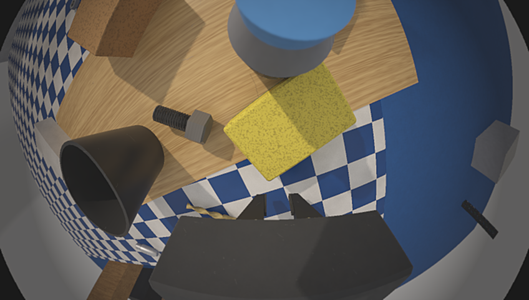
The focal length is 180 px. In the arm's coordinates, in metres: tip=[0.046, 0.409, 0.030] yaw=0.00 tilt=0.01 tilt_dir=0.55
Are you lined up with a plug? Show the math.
Plug: pixel (147, 249)
Where the gripper would land: (276, 184)
Error right in the image ≈ -0.217 m
Error up in the image ≈ -0.141 m
Image right, in the arm's axes = (cos(yaw), sin(yaw)) = (cos(0.00), sin(0.00)) = (1.000, 0.000)
Image up, in the arm's axes = (-sin(yaw), cos(yaw)) = (0.000, 1.000)
Move = error right × image right + error up × image up = -0.217 × (1.000, 0.000) + (-0.141) × (0.000, 1.000) = (-0.217, -0.141) m
Target = tip + move = (0.046, 0.409) + (-0.217, -0.141) = (-0.171, 0.268) m
Length of the move = √((-0.217)² + (-0.141)²) = 0.259 m
Lined up (within 0.02 m)? 0.259 ≥ 0.02, so no
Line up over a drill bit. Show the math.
Drill bit: pixel (211, 213)
Where the gripper would land: (276, 184)
Error right in the image ≈ -0.074 m
Error up in the image ≈ -0.039 m
Image right, in the arm's axes = (cos(yaw), sin(yaw)) = (cos(0.00), sin(0.00)) = (1.000, 0.000)
Image up, in the arm's axes = (-sin(yaw), cos(yaw)) = (0.000, 1.000)
Move = error right × image right + error up × image up = -0.074 × (1.000, 0.000) + (-0.039) × (0.000, 1.000) = (-0.074, -0.039) m
Target = tip + move = (0.046, 0.409) + (-0.074, -0.039) = (-0.028, 0.370) m
Length of the move = √((-0.074)² + (-0.039)²) = 0.084 m
Lined up before moving (within 0.02 m)? 0.084 ≥ 0.02, so no
